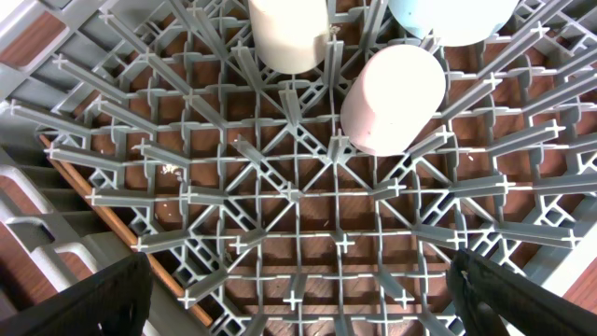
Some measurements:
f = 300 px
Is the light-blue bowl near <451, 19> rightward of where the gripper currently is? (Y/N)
Y
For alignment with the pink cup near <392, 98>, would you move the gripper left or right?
Relative to my fingers, the pink cup near <392, 98> is on my right.
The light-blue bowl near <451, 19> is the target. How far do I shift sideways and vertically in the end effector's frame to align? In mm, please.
The sideways and vertical offset from the gripper's axis to the light-blue bowl near <451, 19> is 126 mm to the right and 79 mm up.
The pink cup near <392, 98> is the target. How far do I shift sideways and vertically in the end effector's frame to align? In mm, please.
The sideways and vertical offset from the gripper's axis to the pink cup near <392, 98> is 64 mm to the right and 28 mm up.
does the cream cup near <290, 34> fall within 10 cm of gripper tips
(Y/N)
N
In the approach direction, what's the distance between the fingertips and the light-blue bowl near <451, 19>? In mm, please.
In the pointing direction, the distance still to close between the jaws and the light-blue bowl near <451, 19> is 202 mm.
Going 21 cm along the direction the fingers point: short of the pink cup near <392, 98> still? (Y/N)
N
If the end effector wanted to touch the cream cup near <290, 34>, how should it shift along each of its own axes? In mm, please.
In the end effector's frame, the offset from the fingertips to the cream cup near <290, 34> is 6 mm to the left, 67 mm up and 194 mm forward.
